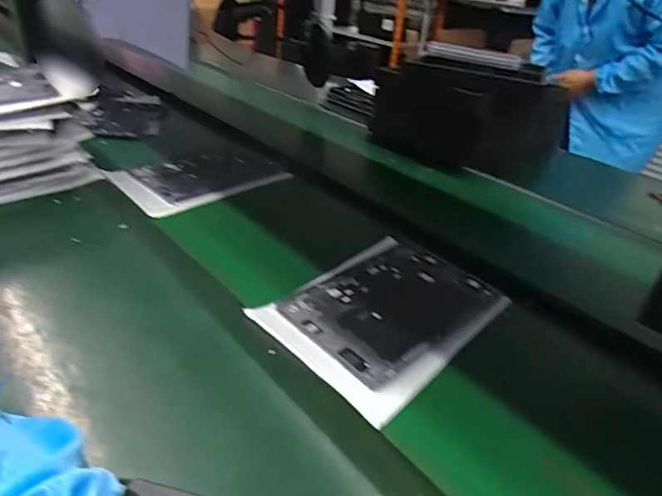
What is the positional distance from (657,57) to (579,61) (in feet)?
0.89

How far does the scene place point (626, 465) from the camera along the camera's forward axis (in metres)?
0.49

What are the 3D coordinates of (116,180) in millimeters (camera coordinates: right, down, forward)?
(-380, -120, 835)

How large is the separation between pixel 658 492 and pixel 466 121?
86.3cm

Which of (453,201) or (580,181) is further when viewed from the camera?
(580,181)

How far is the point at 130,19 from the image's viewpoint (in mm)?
1297

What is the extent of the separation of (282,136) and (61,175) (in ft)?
2.07

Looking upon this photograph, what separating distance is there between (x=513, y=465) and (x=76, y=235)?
2.062 ft

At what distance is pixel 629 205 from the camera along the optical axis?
3.425 ft

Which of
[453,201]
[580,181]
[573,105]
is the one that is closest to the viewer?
[453,201]

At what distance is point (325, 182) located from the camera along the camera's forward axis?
0.91m

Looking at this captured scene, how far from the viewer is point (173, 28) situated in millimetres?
1242

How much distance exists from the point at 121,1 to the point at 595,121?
5.588ft

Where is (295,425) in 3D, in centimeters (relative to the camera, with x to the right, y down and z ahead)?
(-3.2, 16.1, 42.7)

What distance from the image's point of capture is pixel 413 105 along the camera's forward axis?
46.52 inches

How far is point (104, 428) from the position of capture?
45.0 centimetres

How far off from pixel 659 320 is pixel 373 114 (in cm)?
95.3

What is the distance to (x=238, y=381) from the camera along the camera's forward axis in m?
0.48

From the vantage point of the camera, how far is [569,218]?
2.800 feet

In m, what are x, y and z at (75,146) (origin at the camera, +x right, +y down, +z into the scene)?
(-0.426, -0.170, 0.785)

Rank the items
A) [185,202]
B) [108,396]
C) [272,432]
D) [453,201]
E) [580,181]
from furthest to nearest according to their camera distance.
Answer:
[580,181] → [453,201] → [185,202] → [108,396] → [272,432]

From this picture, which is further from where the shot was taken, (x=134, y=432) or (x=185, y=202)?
(x=185, y=202)
